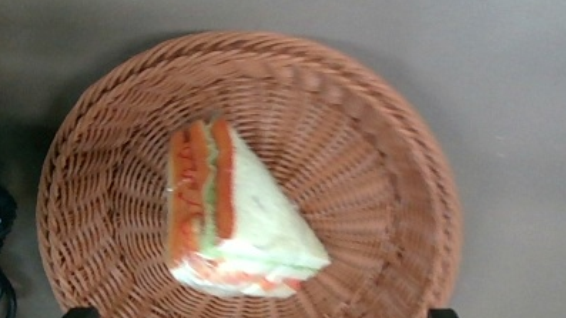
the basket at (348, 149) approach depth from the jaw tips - 244 mm.
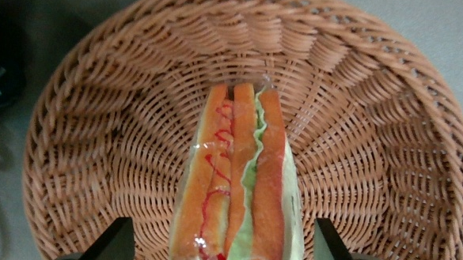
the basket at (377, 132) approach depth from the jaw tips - 58 mm.
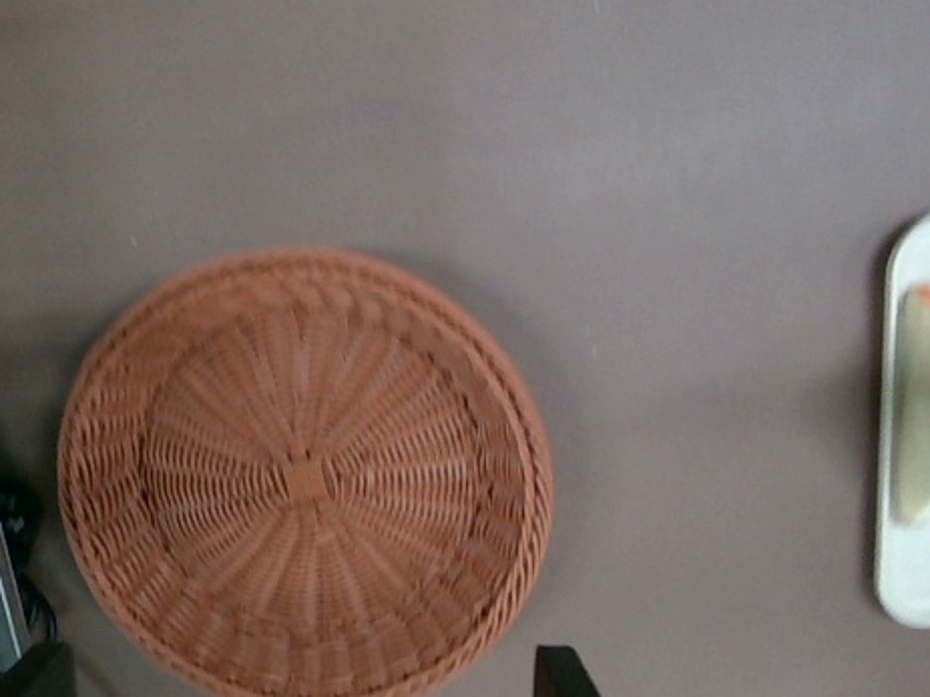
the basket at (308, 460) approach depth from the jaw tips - 332 mm.
